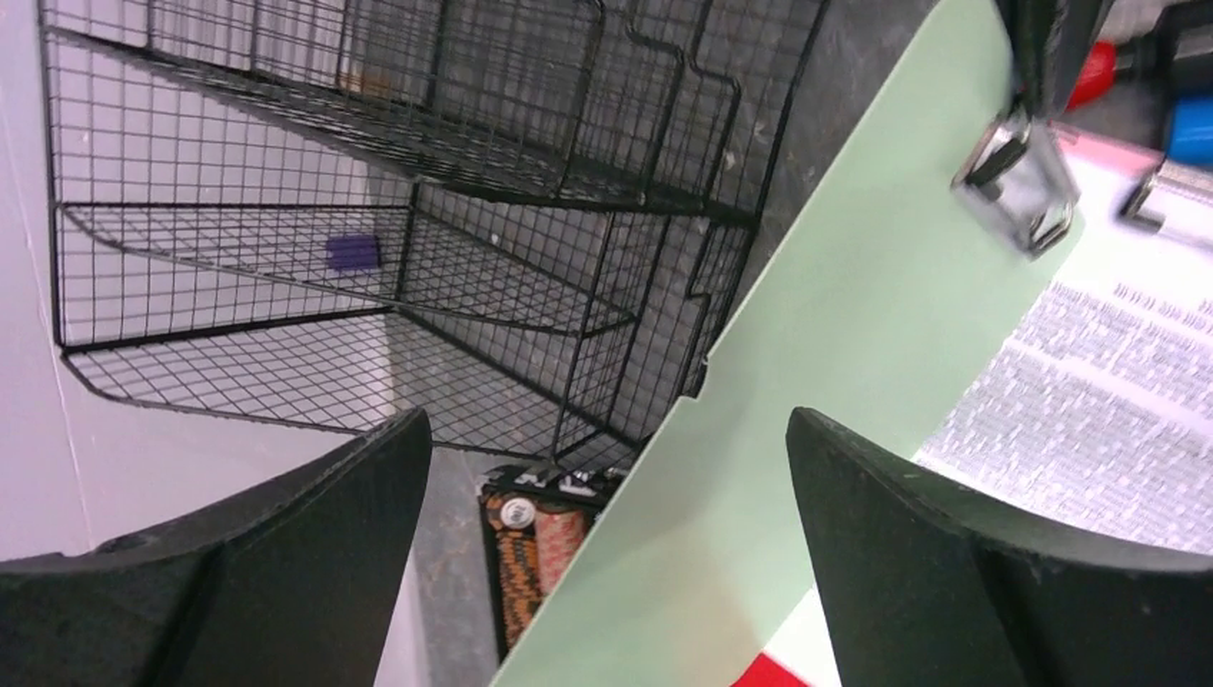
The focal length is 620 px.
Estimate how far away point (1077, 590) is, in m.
0.056
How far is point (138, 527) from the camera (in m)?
0.452
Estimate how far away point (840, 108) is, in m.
0.348
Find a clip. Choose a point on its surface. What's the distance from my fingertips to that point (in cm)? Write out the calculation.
Where the fingertips would meet: at (607, 423), depth ≈ 14.9 cm
Clip: at (1013, 185), depth ≈ 18.0 cm
Ahead = object depth - fingertip depth = 18.0 - 14.9 = 3.1 cm
Right of the fingertips ≈ 11.9 cm
Down from the fingertips ≈ -6.6 cm
Total distance = √(ahead² + right² + down²) = √(3.1² + 11.9² + (-6.6)²) = 14.0 cm
